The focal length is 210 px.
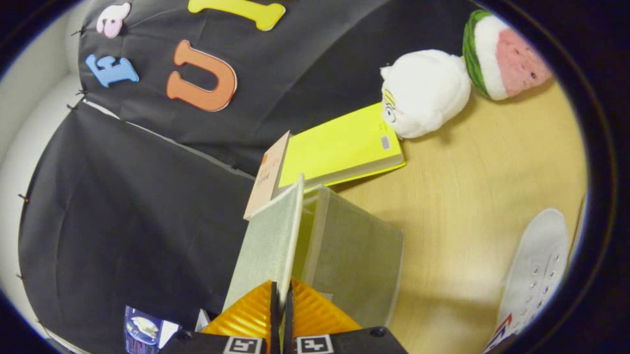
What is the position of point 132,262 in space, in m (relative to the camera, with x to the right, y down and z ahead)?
(-0.846, 0.456, 0.608)

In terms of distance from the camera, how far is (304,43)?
44.1 cm

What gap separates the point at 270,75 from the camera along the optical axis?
551 mm

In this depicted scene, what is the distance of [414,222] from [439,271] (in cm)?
9.3

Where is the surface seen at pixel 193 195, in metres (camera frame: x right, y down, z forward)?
(-0.559, 0.089, 0.843)

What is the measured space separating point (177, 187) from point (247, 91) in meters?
0.60

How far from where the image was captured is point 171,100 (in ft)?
2.11

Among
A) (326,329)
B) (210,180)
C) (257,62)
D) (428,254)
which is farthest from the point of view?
(210,180)

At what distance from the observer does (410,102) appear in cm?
27.0

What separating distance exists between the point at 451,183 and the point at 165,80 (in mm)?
922

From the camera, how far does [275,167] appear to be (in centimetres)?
52.8

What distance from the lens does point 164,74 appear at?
53.3 centimetres

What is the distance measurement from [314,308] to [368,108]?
44.4 cm

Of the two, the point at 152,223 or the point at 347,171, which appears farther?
the point at 152,223

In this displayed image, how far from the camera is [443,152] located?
281 mm

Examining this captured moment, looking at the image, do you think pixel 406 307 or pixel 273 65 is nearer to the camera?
pixel 406 307

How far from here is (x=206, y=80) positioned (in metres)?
0.57

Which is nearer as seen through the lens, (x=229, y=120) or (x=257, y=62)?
(x=257, y=62)

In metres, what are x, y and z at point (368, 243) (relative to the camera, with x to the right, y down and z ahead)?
(0.060, 0.080, 0.209)

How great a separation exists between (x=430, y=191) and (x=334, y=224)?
0.18 m

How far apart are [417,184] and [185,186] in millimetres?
926

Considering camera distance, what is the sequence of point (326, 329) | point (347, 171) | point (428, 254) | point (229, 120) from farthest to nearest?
point (229, 120) → point (347, 171) → point (428, 254) → point (326, 329)

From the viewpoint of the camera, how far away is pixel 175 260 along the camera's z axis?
737mm
